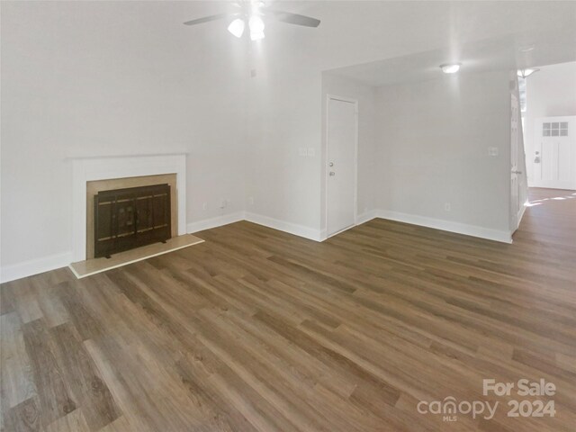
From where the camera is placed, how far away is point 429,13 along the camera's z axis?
325cm

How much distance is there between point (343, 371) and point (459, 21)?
3.46m

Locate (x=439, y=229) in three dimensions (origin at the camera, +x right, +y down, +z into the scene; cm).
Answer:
(258, 24, 525)

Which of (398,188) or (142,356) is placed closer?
(142,356)

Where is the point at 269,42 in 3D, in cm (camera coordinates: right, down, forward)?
(-30, -279, 495)

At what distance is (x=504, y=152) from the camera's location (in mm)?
4469

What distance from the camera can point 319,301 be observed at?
2.98 m

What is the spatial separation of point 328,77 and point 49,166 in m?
3.78

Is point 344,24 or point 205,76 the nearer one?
point 344,24

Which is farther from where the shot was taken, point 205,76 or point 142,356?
point 205,76

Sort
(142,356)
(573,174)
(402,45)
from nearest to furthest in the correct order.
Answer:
(142,356), (402,45), (573,174)

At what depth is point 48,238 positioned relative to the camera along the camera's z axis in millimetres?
3730

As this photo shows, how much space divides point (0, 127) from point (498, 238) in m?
6.48

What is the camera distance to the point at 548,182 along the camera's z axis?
29.2ft

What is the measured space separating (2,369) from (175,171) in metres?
3.18

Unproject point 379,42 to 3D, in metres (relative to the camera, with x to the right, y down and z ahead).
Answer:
(1.09, -2.06, 3.66)

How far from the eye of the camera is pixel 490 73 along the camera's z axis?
4.42 meters

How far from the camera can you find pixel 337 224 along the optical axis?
514 centimetres

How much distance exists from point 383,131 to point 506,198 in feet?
7.58

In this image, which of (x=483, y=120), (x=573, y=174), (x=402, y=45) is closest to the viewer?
(x=402, y=45)

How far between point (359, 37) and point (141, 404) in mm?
4243

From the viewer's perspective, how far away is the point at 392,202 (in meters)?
5.90

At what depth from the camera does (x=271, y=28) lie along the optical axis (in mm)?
4750
